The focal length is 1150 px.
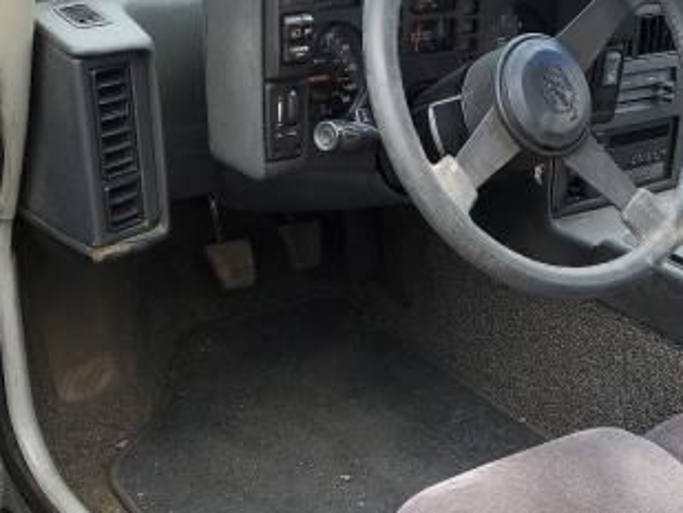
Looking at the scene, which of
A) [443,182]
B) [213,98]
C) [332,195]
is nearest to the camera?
[443,182]

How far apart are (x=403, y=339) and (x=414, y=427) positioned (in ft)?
0.88

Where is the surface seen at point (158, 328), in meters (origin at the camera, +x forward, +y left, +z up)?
(2.17, 0.34, -0.13)

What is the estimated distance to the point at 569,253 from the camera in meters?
1.81

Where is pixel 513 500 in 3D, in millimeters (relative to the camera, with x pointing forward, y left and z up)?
(1263, -193, -273)

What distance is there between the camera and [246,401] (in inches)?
83.3

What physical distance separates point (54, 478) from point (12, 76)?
0.57 meters

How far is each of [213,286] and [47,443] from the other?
1.91 ft

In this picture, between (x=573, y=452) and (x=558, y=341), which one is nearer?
(x=573, y=452)

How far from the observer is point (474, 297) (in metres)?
2.10

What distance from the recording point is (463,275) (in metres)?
2.12

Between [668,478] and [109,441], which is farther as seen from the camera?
[109,441]

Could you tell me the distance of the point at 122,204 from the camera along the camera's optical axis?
148 centimetres

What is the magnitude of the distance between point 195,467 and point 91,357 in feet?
0.82

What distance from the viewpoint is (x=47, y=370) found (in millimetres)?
1845

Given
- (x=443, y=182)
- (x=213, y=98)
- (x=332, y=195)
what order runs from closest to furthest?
1. (x=443, y=182)
2. (x=213, y=98)
3. (x=332, y=195)

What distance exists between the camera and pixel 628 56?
176 centimetres

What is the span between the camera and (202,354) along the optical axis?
2.21 meters

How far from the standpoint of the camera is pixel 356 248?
2.34 metres

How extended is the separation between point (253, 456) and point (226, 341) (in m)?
0.34

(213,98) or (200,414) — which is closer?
(213,98)

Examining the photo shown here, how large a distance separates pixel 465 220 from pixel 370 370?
103 centimetres

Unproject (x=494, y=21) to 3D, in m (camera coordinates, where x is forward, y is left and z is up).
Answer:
(1.66, -0.22, 0.34)
